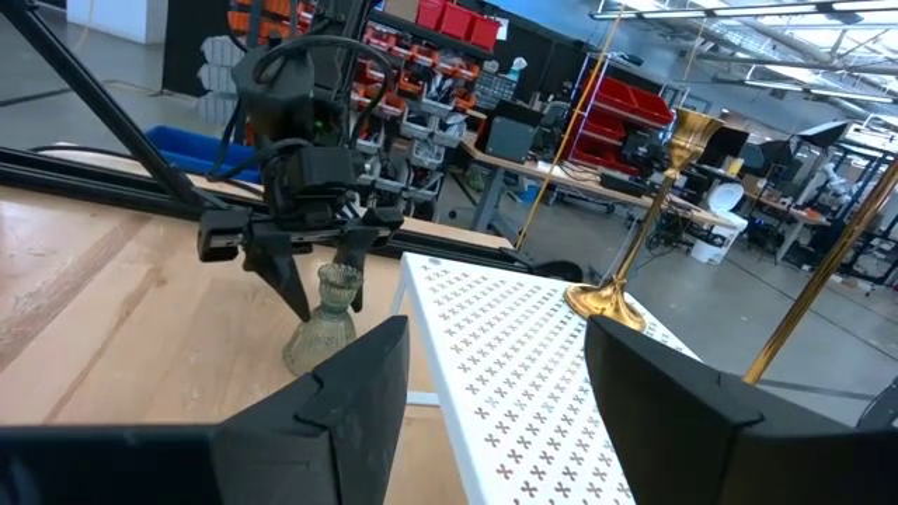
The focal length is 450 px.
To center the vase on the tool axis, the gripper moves 12.3 centimeters left and 15.0 centimeters down.
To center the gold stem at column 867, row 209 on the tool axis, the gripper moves 17.7 centimeters right and 0.3 centimeters up.
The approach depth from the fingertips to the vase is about 24.8 centimeters.
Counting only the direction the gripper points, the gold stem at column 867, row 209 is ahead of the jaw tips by 10.1 centimeters.
